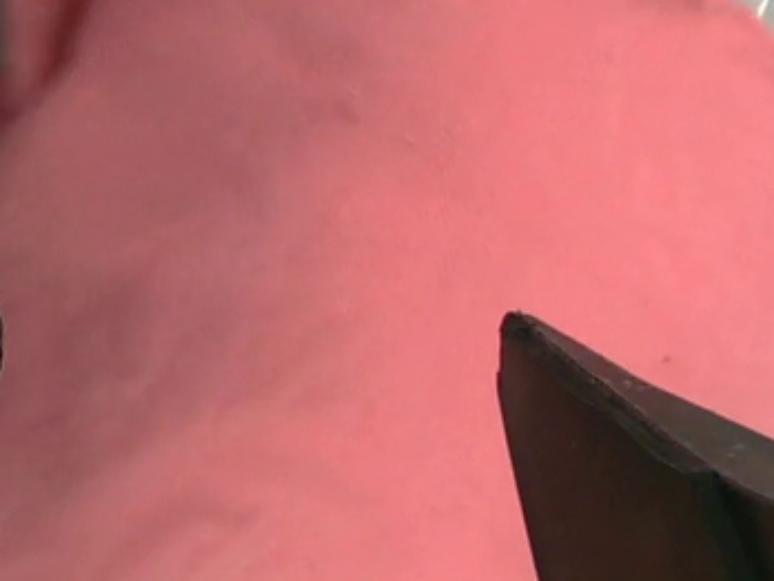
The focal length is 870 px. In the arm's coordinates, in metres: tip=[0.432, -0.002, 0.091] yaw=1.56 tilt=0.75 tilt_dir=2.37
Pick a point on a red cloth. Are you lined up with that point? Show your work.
Red cloth: at (380, 58)
Spot straight below the gripper: (98, 211)
Error right in the image ≈ 0.081 m
Error up in the image ≈ 0.029 m
Image right, in the arm's axes = (cos(yaw), sin(yaw)) = (cos(1.56), sin(1.56)) = (0.011, 1.000)
Image up, in the arm's axes = (-sin(yaw), cos(yaw)) = (-1.000, 0.011)
Move = error right · image right + error up · image up = 0.081 · (0.011, 1.000) + 0.029 · (-1.000, 0.011) = (-0.028, 0.081) m
New position = tip + move = (0.432, -0.002) + (-0.028, 0.081) = (0.404, 0.079) m
Length of the move = √((-0.028)² + 0.081²) = 0.086 m
Lined up (within 0.02 m)? 0.086 ≥ 0.02, so no
